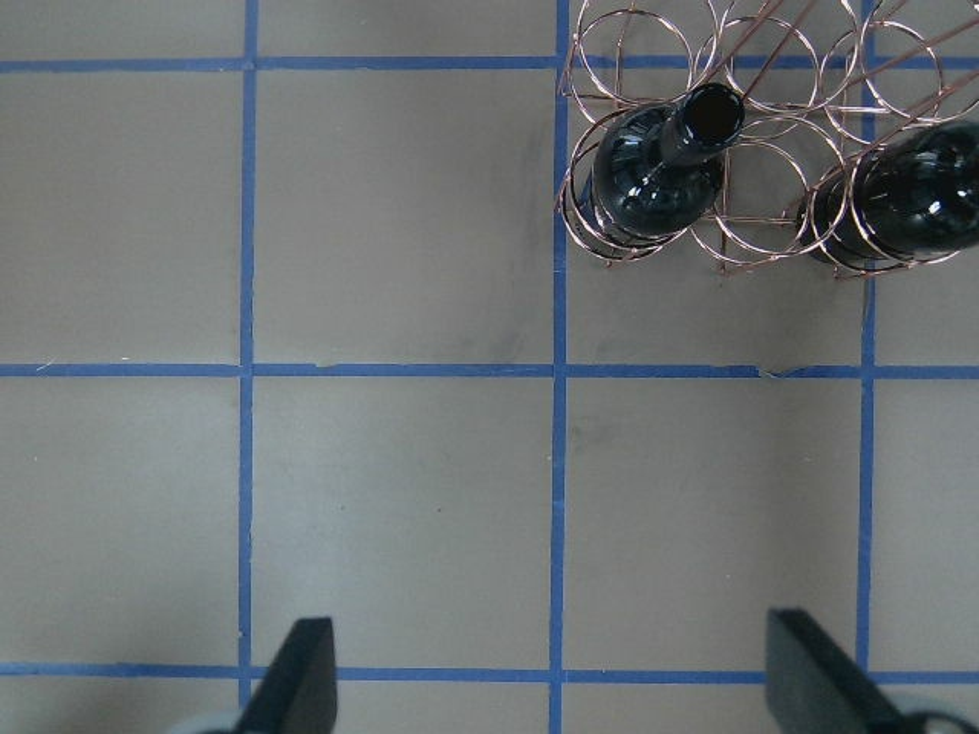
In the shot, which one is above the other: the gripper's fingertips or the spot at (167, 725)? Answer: the gripper's fingertips
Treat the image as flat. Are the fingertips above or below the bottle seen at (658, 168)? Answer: below
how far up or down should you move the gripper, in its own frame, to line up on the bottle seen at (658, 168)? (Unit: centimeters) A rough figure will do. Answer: 14 centimetres up
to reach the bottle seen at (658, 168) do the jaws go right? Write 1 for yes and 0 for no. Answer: 1
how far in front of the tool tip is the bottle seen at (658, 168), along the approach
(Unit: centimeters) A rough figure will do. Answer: 21 centimetres
